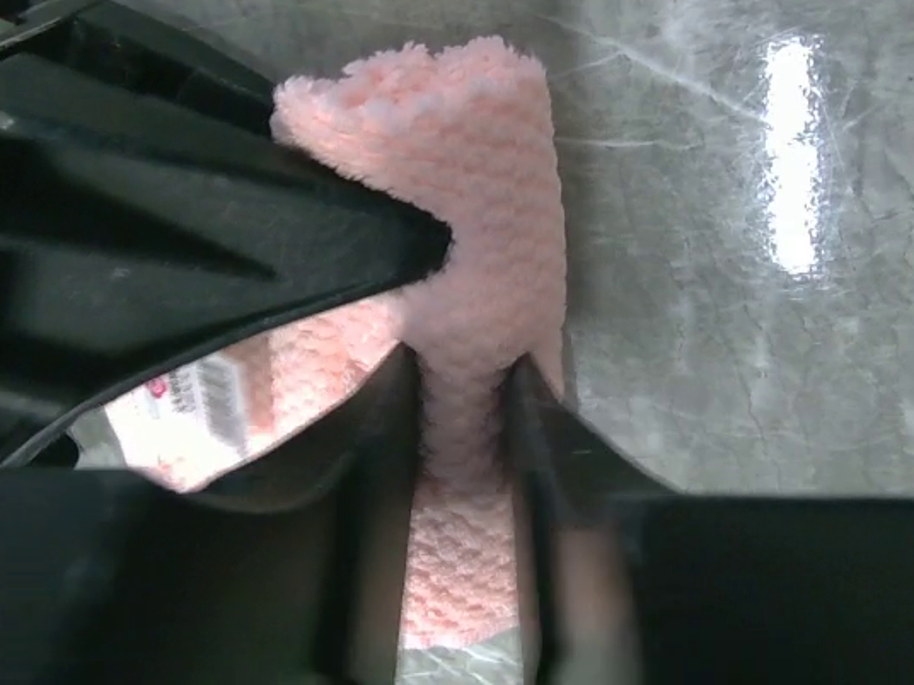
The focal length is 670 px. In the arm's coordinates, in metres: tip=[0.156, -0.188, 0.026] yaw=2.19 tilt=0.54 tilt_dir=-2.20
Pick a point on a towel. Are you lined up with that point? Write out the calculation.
Towel: pixel (449, 130)
Spot straight below the gripper: (467, 359)
Error right in the image ~ 0.001 m
Error up in the image ~ 0.052 m
Image right, in the arm's axes = (cos(yaw), sin(yaw)) = (cos(2.19), sin(2.19)) = (-0.580, 0.814)
Image up, in the arm's axes = (-sin(yaw), cos(yaw)) = (-0.814, -0.580)
Move = error right * image right + error up * image up = 0.001 * (-0.580, 0.814) + 0.052 * (-0.814, -0.580) = (-0.043, -0.029) m
Target = tip + move = (0.156, -0.188) + (-0.043, -0.029) = (0.113, -0.217) m
Distance to move = sqrt((-0.043)**2 + (-0.029)**2) = 0.052 m
Lined up (within 0.02 m)? 0.052 >= 0.02, so no
